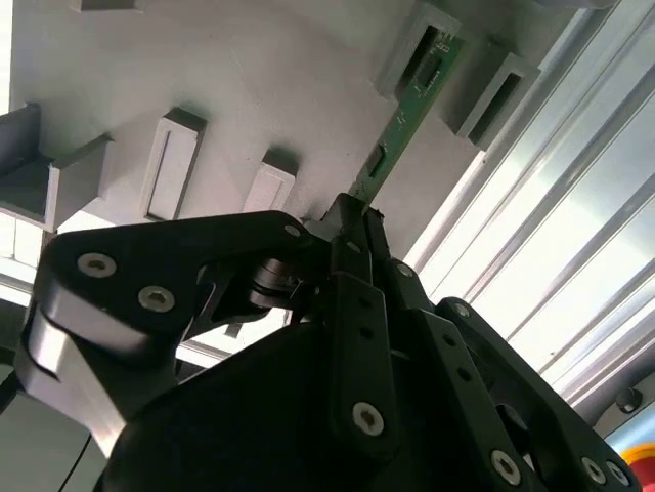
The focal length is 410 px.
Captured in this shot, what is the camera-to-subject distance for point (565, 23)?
0.529 feet

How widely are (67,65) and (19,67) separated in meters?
0.022

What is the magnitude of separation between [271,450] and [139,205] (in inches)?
6.64

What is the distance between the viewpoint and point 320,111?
0.182 metres

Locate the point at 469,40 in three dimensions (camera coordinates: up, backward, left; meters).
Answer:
(0.083, -0.165, -0.059)

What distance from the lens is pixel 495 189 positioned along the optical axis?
0.678ft

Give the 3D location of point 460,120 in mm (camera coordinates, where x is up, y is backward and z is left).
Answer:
(50, -165, -55)

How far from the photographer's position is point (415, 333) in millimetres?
99

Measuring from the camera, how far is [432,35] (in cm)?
14.8

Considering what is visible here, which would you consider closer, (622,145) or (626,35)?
(626,35)

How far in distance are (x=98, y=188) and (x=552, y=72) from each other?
223 millimetres

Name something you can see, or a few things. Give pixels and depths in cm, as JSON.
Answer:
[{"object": "slotted holder", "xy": [409, 46], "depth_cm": 14.7}, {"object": "grey tray", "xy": [267, 92], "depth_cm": 17.8}]

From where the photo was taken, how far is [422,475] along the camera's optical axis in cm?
6.7

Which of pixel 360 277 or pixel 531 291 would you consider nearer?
pixel 360 277

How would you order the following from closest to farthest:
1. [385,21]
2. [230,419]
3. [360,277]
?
[230,419], [360,277], [385,21]

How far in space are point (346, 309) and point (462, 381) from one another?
28 millimetres

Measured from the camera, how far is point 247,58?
17.1cm

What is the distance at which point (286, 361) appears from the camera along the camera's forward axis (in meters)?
0.077
